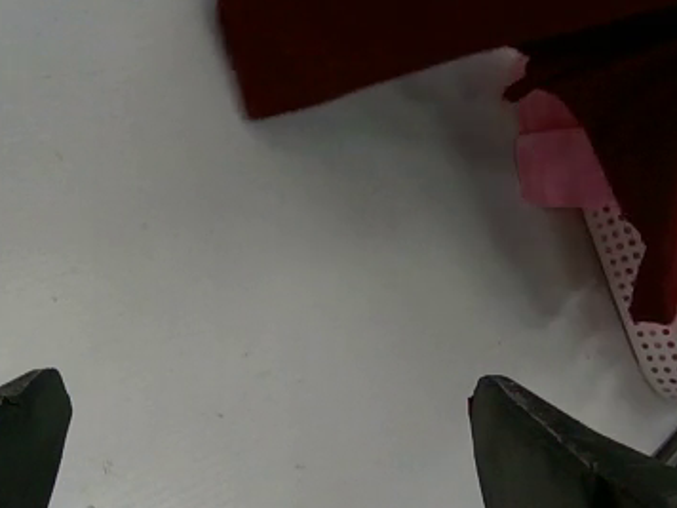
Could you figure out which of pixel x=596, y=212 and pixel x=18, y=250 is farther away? pixel x=596, y=212
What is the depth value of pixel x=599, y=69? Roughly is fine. approx. 17 in
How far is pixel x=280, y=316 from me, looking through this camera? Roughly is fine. approx. 17 in
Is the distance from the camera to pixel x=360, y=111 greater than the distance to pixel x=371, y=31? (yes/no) yes
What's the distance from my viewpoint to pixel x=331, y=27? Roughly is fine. approx. 16 in
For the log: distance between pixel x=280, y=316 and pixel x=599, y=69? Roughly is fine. approx. 9 in
